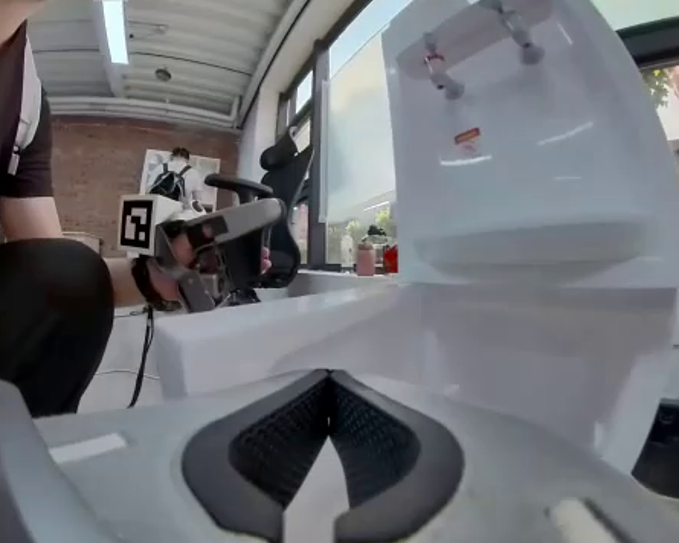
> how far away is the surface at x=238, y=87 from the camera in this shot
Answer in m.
2.47m.
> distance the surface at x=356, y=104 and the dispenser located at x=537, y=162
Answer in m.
1.57m.
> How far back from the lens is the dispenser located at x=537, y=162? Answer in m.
0.17m.
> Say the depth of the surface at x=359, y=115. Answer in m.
1.34m.
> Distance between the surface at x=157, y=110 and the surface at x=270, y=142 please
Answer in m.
1.82m.
